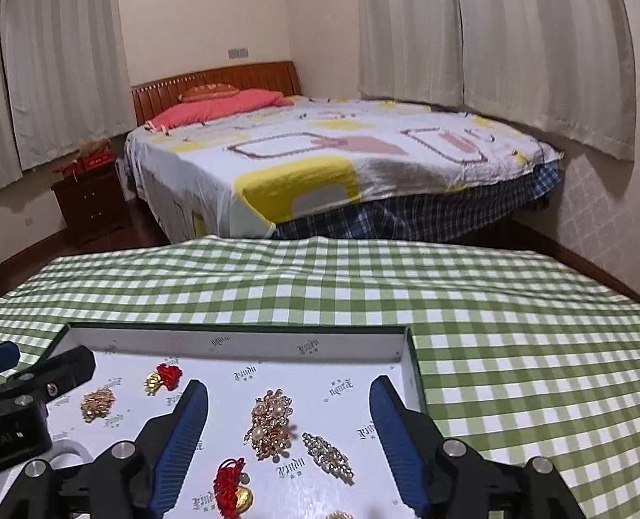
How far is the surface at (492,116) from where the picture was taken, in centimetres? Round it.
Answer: 131
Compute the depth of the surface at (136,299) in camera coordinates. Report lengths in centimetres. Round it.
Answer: 34
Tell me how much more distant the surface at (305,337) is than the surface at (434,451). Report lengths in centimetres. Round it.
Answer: 17
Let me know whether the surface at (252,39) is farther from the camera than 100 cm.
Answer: Yes
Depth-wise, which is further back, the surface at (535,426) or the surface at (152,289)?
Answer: surface at (152,289)
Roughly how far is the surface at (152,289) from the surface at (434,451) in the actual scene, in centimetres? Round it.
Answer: 36
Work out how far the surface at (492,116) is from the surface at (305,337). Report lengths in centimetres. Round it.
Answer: 158
